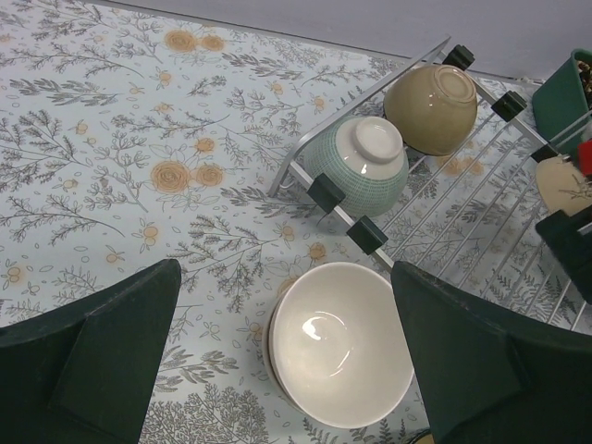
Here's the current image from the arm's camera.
[request] which one is more distant the spot at (x=286, y=392) or the spot at (x=332, y=268)
[reply] That's the spot at (x=332, y=268).
[request] checking depth order, the spot at (x=197, y=290) or the spot at (x=527, y=413) nearer the camera?
[reply] The spot at (x=527, y=413) is closer to the camera.
[request] The spot at (x=119, y=426) and the spot at (x=65, y=117): how much farther off is the second one (centimeters)?
[reply] The spot at (x=65, y=117) is farther by 28.4 centimetres.
[request] depth of the spot at (x=161, y=109)
I need it in centimeters.
[reply] It's about 41.5 centimetres away.
[request] Distance of the spot at (x=119, y=426) relative to the spot at (x=197, y=290) (centimeters)?
[reply] ~24.7 centimetres
